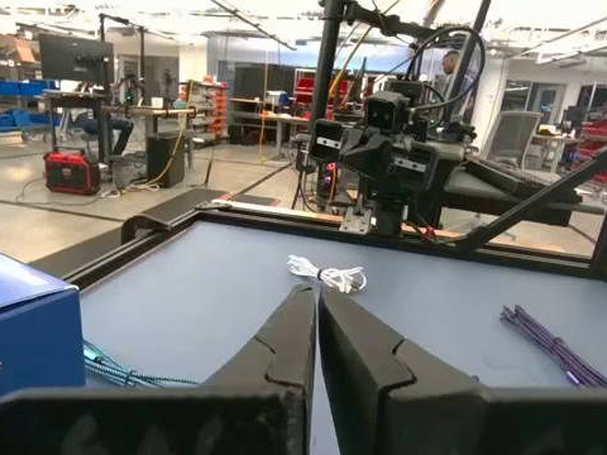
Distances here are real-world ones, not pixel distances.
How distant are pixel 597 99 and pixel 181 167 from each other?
3.73 meters

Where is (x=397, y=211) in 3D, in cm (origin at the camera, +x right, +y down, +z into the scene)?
(13.6, -2.3, 60.8)

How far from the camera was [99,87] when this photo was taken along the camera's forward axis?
356.8 centimetres

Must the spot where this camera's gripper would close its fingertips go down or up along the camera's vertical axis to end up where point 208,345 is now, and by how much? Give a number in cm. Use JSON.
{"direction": "down", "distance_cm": 8.5}

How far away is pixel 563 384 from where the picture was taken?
34.9 cm

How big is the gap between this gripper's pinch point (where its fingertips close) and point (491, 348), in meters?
0.33

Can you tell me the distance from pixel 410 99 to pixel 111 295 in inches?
17.42

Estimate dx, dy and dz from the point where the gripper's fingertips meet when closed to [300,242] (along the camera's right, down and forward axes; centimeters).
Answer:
(-1.0, 0.0, 46.9)

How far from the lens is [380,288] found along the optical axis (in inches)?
18.64

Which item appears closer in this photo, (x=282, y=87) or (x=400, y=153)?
(x=400, y=153)

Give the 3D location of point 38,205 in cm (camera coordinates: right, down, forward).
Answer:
(-175.8, -14.7, 259.7)

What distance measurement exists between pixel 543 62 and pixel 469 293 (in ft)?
13.74

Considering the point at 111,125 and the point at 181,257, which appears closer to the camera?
the point at 181,257

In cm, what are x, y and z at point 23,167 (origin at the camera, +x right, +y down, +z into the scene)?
(-242.0, -51.9, 337.4)

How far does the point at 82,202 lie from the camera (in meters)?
2.71

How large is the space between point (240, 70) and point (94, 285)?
4.16 meters

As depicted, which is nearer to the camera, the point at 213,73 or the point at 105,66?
the point at 105,66

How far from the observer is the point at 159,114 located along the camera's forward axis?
376.1 cm

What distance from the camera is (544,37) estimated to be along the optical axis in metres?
3.75

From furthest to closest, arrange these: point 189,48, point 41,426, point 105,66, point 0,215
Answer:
1. point 189,48
2. point 105,66
3. point 0,215
4. point 41,426

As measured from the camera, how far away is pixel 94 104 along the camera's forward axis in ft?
11.48

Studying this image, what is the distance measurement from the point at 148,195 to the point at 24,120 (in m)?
2.13

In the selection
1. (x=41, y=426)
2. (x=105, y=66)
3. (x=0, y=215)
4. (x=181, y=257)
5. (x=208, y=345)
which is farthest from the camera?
(x=105, y=66)

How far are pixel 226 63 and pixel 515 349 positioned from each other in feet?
14.90

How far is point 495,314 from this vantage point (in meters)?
0.44

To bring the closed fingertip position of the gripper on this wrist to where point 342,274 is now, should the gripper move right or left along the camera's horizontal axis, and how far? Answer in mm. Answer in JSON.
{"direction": "right", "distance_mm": 40}

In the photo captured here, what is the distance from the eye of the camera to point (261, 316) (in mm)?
404
